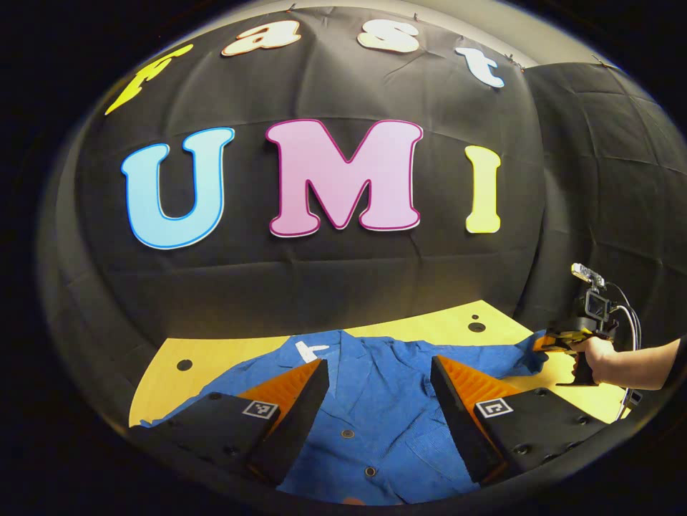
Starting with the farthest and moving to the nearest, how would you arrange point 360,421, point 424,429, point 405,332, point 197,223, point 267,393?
1. point 405,332
2. point 197,223
3. point 360,421
4. point 424,429
5. point 267,393

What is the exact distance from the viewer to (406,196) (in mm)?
519

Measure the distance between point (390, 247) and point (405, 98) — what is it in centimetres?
45.8

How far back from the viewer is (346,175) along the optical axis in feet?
1.590

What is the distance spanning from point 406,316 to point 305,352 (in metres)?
0.326

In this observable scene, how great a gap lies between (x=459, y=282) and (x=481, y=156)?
0.452m

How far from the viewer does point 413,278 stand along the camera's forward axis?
1.999 feet

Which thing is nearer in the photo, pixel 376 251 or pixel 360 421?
pixel 360 421

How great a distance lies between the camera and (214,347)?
53.9cm

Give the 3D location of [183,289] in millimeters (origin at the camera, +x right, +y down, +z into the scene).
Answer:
(-443, 90, 510)

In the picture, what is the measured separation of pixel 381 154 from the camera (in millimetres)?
476

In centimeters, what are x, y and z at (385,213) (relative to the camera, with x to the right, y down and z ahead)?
(9.7, -11.9, 52.8)

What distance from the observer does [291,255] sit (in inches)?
21.07

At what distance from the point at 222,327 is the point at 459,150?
0.872m

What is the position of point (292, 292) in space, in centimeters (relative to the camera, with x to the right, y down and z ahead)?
(-13.2, 9.7, 56.9)

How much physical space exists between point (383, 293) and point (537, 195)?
27.90 inches

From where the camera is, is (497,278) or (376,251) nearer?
(376,251)

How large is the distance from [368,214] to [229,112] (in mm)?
458

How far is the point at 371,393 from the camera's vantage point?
35.1 cm

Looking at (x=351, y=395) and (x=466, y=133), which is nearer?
(x=351, y=395)

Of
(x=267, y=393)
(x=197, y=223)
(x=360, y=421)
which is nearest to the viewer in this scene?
(x=267, y=393)

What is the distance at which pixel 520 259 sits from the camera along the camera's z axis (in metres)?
0.673

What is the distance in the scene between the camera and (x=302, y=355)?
49.9 centimetres
